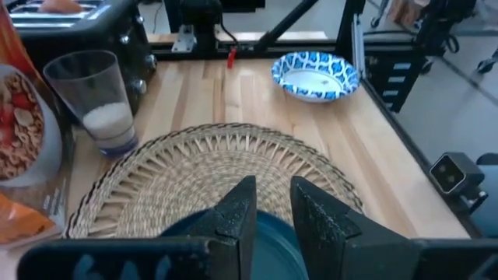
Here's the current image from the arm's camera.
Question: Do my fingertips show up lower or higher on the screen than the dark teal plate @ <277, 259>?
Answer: Higher.

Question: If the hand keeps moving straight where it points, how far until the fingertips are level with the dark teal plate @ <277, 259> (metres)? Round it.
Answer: 0.12

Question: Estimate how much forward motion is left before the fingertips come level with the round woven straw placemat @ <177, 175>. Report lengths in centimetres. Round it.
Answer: 23

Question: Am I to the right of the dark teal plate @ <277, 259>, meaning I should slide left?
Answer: No.

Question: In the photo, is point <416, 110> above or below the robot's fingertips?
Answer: Above.

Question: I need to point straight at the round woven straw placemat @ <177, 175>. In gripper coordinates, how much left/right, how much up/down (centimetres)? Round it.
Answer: left: 12 and down: 12

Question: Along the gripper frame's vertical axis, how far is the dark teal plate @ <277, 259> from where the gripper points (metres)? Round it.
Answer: down: 0.16

